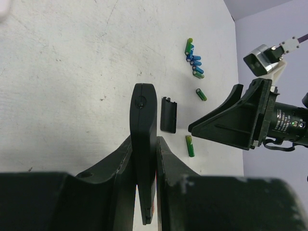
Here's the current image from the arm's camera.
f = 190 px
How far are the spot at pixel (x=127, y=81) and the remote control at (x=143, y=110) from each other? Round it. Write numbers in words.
Seventeen centimetres
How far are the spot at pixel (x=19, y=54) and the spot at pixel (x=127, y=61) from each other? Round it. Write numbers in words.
Thirteen centimetres
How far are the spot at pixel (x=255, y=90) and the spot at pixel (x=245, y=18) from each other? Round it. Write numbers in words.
Seventy-five centimetres
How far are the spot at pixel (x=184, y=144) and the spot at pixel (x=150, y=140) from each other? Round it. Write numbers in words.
Twenty-eight centimetres
